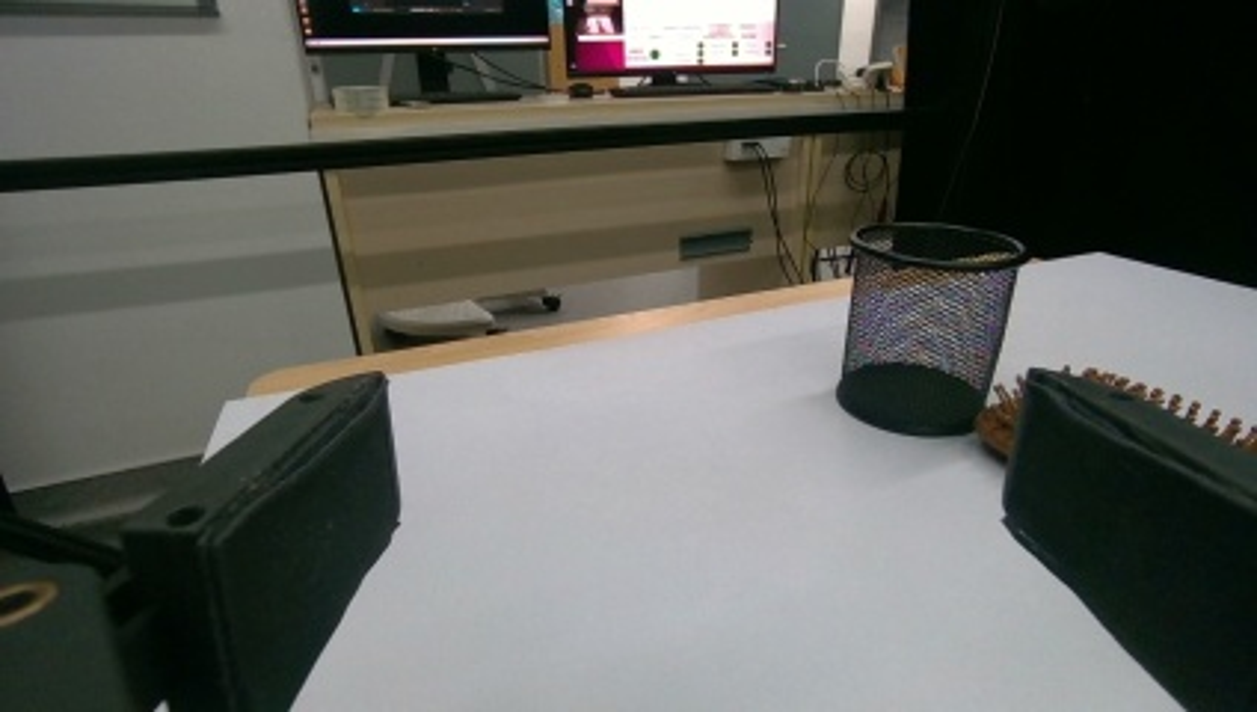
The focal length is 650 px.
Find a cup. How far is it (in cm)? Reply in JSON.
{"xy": [935, 271], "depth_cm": 31.1}
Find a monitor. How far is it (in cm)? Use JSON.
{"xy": [662, 40], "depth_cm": 174.5}
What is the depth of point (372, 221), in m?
1.362
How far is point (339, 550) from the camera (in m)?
0.074
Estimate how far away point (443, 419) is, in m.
0.381
